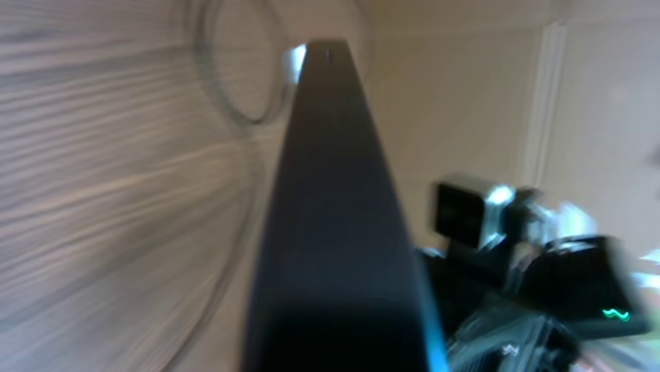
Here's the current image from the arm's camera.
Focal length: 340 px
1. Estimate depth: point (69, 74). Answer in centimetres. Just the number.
26.0
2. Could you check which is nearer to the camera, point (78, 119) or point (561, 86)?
point (78, 119)
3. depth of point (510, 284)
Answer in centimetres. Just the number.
22.9
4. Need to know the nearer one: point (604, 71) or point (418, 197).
point (604, 71)
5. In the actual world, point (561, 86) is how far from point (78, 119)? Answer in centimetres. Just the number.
90.9
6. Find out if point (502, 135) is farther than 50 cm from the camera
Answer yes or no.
yes
